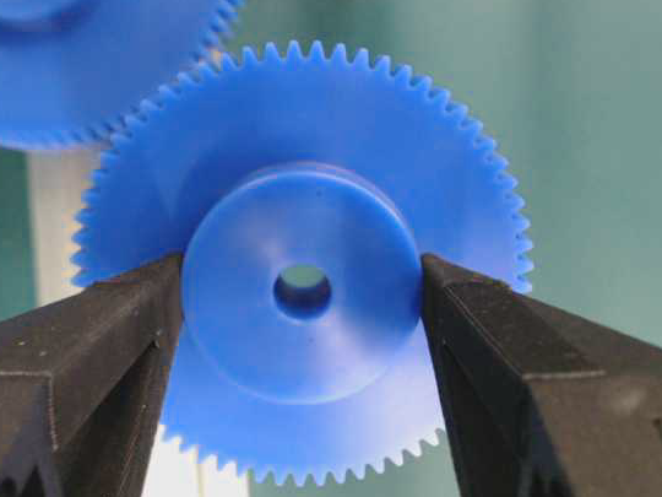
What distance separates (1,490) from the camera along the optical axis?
0.078 m

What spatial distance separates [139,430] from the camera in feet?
0.408

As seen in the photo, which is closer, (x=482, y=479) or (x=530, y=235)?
(x=482, y=479)

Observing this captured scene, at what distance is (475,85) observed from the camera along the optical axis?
266mm

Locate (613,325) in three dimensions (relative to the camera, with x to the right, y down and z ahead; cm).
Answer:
(9.2, 2.5, 25.4)

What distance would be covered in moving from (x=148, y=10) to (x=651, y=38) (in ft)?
0.556

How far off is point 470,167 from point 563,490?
10.0 cm

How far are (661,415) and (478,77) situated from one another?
0.198 metres

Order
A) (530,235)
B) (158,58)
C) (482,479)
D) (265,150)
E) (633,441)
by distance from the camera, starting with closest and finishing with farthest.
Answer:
(633,441), (482,479), (265,150), (158,58), (530,235)

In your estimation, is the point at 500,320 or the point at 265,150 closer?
the point at 500,320

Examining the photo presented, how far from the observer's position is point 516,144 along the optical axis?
0.263 m

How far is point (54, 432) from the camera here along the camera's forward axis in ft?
0.297

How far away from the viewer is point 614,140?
0.860 feet

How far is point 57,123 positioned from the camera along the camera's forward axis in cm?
20.6

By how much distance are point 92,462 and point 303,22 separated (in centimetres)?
19.1

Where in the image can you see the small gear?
(303, 273)

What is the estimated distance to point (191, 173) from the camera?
0.168 m

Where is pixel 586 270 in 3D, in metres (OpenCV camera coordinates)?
(0.084, 0.007, 0.256)
